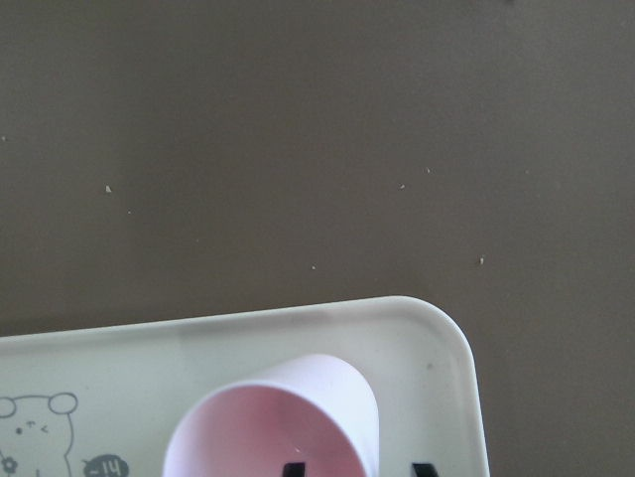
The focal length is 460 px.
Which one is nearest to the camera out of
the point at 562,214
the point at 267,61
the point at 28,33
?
the point at 562,214

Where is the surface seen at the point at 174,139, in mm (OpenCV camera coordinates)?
(-82, -55, 261)

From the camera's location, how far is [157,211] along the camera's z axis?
0.854ft

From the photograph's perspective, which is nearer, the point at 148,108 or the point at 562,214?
the point at 562,214

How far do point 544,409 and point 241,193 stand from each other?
187 millimetres

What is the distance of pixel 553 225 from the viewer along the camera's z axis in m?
0.222

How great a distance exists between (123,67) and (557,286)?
10.42 inches

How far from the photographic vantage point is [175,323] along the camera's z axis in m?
0.251

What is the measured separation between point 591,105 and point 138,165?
241 mm

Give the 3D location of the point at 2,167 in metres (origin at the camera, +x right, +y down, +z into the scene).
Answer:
(-0.194, -0.043, 0.281)

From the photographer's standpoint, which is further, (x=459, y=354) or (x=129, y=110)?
(x=129, y=110)

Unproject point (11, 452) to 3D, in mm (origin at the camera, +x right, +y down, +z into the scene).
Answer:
(-181, 127, 268)

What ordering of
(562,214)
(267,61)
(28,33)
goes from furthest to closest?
(28,33) → (267,61) → (562,214)

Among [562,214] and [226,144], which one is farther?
[226,144]

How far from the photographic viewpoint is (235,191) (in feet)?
0.828

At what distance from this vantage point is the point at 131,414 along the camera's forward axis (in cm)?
25.5

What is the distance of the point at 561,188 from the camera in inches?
8.74

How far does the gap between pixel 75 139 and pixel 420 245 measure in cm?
20.9

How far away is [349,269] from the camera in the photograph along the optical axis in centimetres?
23.9

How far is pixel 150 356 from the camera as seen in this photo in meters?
0.255

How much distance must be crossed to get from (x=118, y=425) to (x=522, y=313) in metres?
0.224

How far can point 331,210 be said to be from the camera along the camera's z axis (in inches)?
9.53

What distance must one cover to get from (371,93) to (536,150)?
8.7cm
